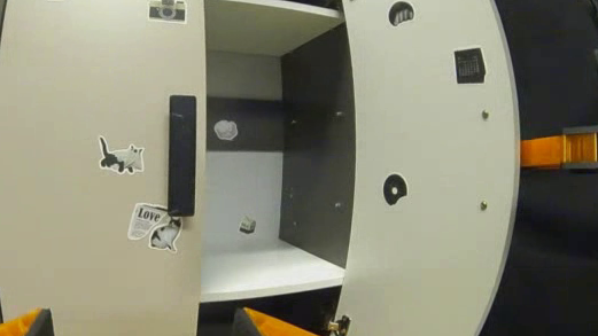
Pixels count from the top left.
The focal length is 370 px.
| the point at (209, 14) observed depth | 507 millimetres |
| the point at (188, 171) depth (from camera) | 375 millimetres |
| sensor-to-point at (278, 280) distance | 524 millimetres |
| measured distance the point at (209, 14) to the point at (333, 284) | 506 millimetres |
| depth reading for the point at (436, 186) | 400 millimetres |
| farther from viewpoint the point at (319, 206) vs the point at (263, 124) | the point at (263, 124) |
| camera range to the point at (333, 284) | 552 millimetres |
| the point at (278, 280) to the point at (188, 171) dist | 253 millimetres |
